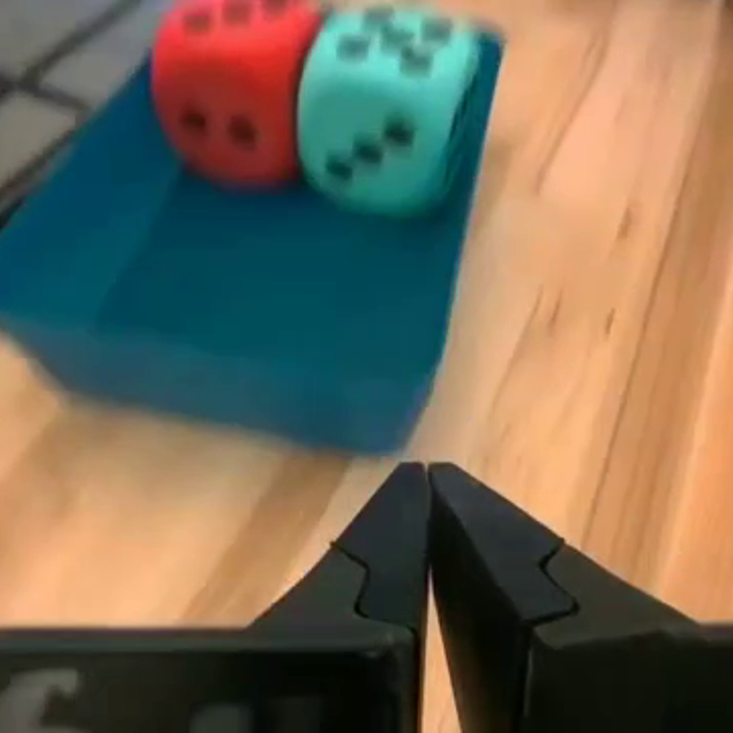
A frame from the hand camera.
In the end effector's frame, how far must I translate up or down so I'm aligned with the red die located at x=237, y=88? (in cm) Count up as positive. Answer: 7.7
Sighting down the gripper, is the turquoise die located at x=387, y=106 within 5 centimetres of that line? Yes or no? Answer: No
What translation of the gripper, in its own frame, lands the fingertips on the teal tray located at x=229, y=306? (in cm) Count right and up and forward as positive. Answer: -8.3, -2.7, 22.8
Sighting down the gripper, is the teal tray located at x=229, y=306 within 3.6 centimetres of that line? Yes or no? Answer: No
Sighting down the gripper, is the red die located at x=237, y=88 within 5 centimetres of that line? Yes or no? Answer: No
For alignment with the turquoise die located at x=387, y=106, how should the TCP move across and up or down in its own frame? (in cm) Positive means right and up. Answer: -0.4, 6.8
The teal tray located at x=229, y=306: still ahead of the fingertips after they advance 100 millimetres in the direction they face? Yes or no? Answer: Yes
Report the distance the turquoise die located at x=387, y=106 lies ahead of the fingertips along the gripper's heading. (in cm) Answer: 24.6
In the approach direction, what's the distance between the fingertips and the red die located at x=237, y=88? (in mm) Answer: 263
